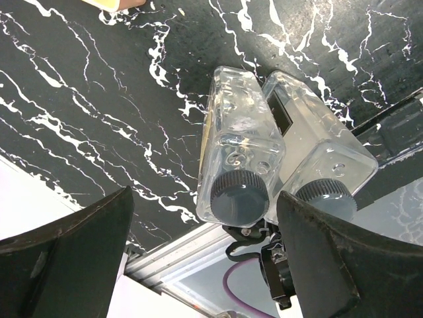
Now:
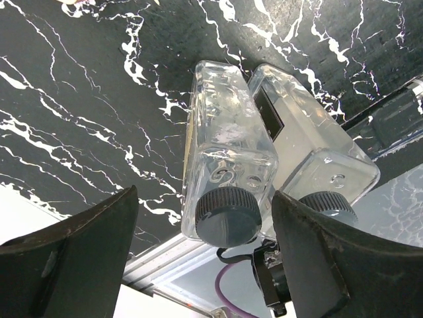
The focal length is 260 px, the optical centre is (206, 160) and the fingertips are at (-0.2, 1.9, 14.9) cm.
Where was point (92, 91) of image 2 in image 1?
[119, 91]
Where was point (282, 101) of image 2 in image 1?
[292, 102]
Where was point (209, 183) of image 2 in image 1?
[224, 166]
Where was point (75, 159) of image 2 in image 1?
[98, 153]
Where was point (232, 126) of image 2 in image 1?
[246, 119]
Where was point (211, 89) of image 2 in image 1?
[228, 90]
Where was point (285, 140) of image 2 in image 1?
[293, 134]
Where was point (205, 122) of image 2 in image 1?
[222, 115]
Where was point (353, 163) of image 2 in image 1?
[354, 154]
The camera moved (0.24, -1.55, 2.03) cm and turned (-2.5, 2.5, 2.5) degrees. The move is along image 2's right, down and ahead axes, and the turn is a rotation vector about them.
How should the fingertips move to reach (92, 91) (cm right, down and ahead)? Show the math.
Match in image 1: (119, 91)
Lens distortion: small
With the camera's turn undone = (119, 91) rotated by (2.5, -2.5, -2.5) degrees = (102, 82)
Disparity in x = 102 - 92 = 10 px
Pixels from centre = 102 - 206 = -104 px
Depth = (focal length * move right - pixels from centre * move ahead) / disparity = (260 * 0.24 - (-104) * 2.03) / 10 = (62.4 - (-211.12)) / 10 = 273.52 / 10 = 27.4 cm
Right of the camera ~ -12.1 cm
Down from the camera ~ -7.4 cm
Offset = (right, down, depth) - fingertips = (-12.1, -7.4, 27.4) - (-0.2, 1.9, 14.9) = (-11.9, -9.3, 12.5) cm
Between the fingers? no
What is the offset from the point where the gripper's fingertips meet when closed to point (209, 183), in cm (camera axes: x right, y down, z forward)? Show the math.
Match in image 1: (224, 166)
Lens distortion: small
With the camera's turn undone = (224, 166) rotated by (2.5, -2.5, -2.5) degrees = (213, 154)
Disparity in y = 154 - 183 = -29 px
Pixels from centre = 154 - 160 = -6 px
Depth = (focal length * move down - pixels from centre * move ahead) / disparity = (260 * (-1.55) - (-6) * 2.03) / (-29) = (-403 - (-12.18)) / (-29) = -390.82 / (-29) = 13.5 cm
Right of the camera = (x - centre x) * depth / focal length = (209 - 206) * 13.5 / 260 = 0.2 cm
Down from the camera = (y - centre y) * depth / focal length = (183 - 160) * 13.5 / 260 = 1.2 cm
Offset = (right, down, depth) - fingertips = (0.2, 1.2, 13.5) - (-0.2, 1.9, 14.9) = (0.4, -0.7, -1.4) cm
Between the fingers? maybe
